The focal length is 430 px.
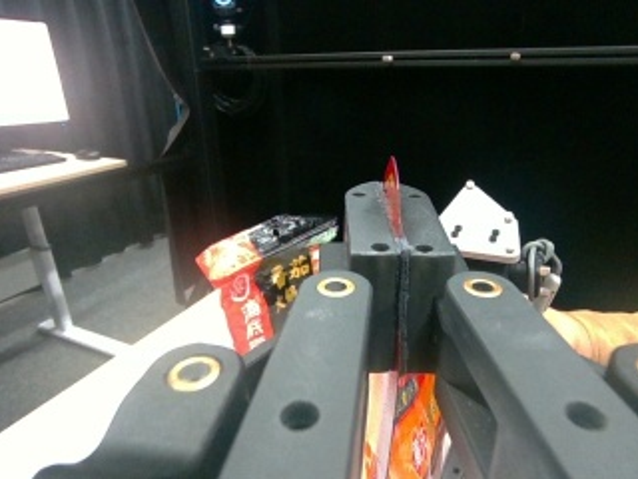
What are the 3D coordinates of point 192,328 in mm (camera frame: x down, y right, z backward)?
(133, -188, -667)

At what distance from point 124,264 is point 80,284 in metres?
0.27

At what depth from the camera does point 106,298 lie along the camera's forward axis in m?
2.19

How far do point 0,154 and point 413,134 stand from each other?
145.3 cm

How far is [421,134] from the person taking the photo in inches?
48.10

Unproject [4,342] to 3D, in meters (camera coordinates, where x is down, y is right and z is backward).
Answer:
(0.426, -1.293, -1.892)

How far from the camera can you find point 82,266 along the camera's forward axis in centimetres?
247.0

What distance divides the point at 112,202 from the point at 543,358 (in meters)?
2.79

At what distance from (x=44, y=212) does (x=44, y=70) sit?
0.76m

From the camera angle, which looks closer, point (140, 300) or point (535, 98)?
point (535, 98)

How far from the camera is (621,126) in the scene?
38.64 inches

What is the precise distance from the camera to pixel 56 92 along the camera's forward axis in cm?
184.2

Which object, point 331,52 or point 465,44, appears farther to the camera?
point 331,52

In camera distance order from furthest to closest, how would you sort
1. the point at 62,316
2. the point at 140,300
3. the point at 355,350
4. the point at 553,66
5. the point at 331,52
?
the point at 140,300 > the point at 62,316 > the point at 331,52 > the point at 553,66 > the point at 355,350

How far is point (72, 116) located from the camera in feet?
7.33

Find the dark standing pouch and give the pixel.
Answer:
[266,274]

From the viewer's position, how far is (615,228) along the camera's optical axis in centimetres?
105.6

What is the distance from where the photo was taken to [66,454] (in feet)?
1.49
